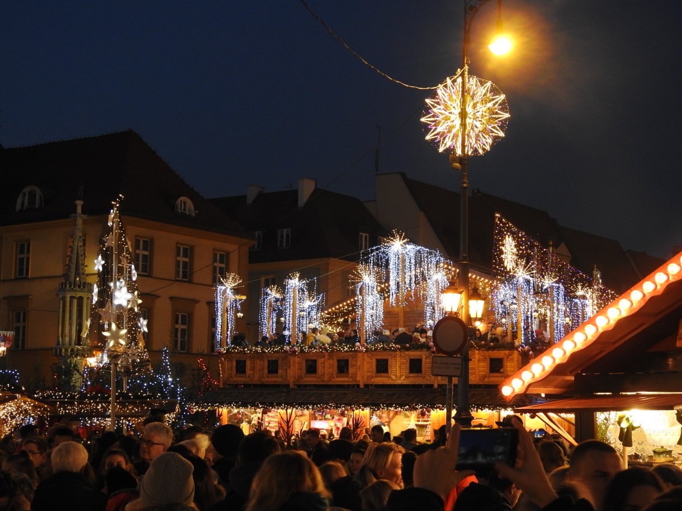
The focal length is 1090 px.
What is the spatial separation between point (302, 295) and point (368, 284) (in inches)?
325

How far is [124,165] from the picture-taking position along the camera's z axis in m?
51.2

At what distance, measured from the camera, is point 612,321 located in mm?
10062

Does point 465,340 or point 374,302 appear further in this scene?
point 374,302

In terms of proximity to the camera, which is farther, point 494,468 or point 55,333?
point 55,333

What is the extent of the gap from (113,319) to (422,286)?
14.5 m

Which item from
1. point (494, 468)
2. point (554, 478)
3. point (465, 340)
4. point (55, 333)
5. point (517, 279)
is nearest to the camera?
point (494, 468)

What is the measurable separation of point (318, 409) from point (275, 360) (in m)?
2.54

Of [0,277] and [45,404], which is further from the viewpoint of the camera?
[0,277]

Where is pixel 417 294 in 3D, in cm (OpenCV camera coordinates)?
(251, 127, 3584)

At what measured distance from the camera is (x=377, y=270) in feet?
149

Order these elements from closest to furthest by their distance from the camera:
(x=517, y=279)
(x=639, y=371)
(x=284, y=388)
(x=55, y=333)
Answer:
(x=639, y=371) < (x=284, y=388) < (x=517, y=279) < (x=55, y=333)

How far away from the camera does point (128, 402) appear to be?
25.1 m

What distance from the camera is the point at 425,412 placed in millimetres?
28547

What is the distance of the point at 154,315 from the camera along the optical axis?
1938 inches

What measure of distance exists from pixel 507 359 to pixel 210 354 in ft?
86.9

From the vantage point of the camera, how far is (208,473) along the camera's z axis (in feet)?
23.9

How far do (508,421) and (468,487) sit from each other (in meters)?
1.10

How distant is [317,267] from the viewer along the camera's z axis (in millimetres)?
56594

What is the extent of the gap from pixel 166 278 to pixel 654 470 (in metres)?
44.9

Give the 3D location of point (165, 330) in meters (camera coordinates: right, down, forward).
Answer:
(-8.01, 3.44, 49.69)

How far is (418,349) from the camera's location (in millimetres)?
28375

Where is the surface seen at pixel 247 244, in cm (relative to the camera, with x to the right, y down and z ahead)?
(-464, -56, 5438)
